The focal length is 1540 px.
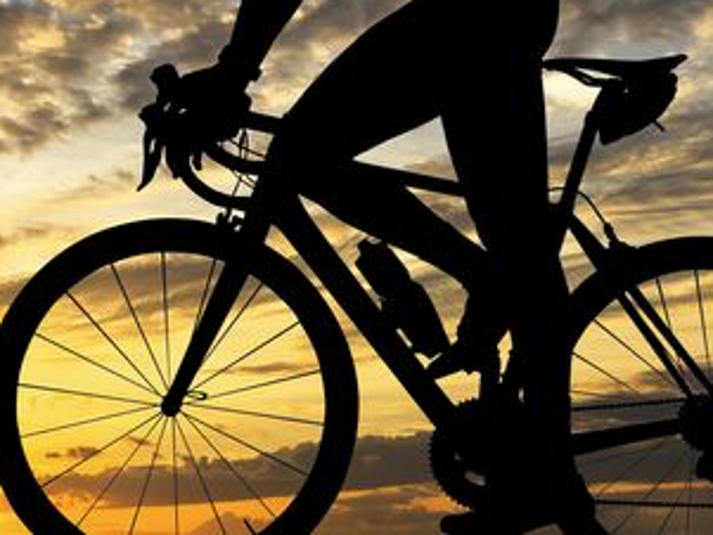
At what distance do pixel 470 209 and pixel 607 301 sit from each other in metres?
0.71

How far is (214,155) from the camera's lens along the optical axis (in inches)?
209

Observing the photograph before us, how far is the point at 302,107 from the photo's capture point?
5.19 meters

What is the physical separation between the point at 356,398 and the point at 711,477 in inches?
58.5

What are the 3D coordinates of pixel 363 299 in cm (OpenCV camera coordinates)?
(2, 11, 548)

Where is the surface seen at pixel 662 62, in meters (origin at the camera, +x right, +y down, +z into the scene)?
(1.09, -0.74, 5.65)

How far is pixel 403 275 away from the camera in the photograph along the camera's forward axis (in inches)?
214

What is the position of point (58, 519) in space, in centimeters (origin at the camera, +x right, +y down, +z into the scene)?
(-103, 87, 525)

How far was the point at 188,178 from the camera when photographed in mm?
5298

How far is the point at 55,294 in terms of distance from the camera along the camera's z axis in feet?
17.1

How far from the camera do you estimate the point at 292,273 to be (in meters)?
5.38

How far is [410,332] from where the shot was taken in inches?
216

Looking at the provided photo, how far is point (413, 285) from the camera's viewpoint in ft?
17.9

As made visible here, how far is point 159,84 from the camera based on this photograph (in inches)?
204
